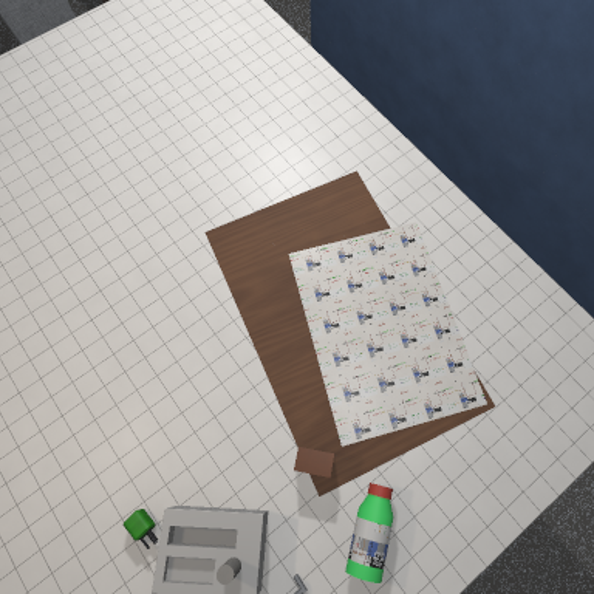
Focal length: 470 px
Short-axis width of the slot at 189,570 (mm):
26
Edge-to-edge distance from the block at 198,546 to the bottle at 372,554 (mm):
100
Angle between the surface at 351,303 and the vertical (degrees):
90
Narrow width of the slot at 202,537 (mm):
20
